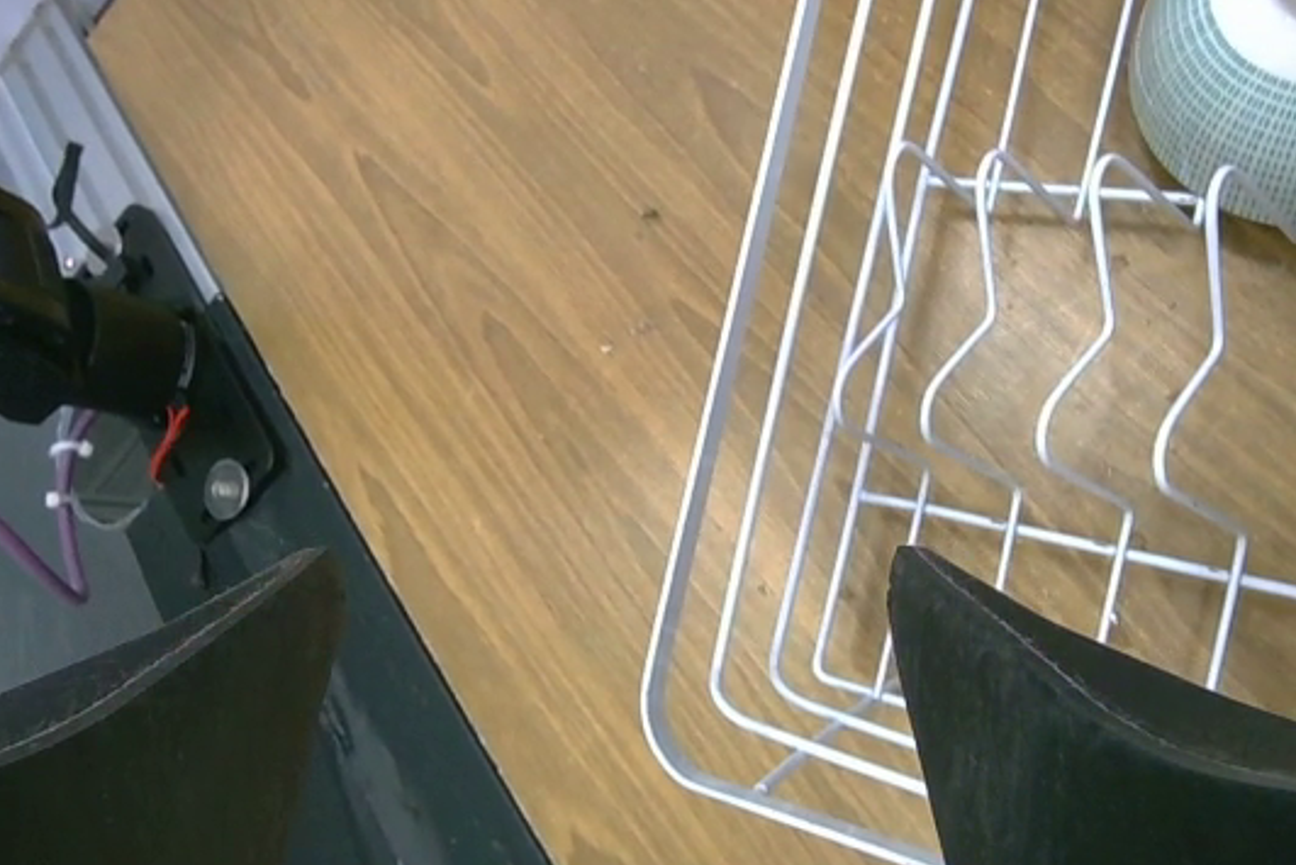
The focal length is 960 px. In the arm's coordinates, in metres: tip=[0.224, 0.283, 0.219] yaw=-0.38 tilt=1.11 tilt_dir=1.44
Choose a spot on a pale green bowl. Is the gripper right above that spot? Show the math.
Pale green bowl: pixel (1289, 52)
Spot straight below the gripper: (893, 592)
Error right in the picture ~ 0.121 m
Error up in the picture ~ 0.128 m
Picture right, in the arm's axes = (cos(yaw), sin(yaw)) = (cos(-0.38), sin(-0.38)) = (0.929, -0.371)
Picture up, in the arm's axes = (-sin(yaw), cos(yaw)) = (0.371, 0.929)
Move = error right * picture right + error up * picture up = 0.121 * (0.929, -0.371) + 0.128 * (0.371, 0.929) = (0.160, 0.074) m
Goal = tip + move = (0.224, 0.283) + (0.160, 0.074) = (0.384, 0.357) m
Length of the move = sqrt(0.160**2 + 0.074**2) = 0.176 m
Lined up (within 0.02 m)? 0.176 >= 0.02, so no
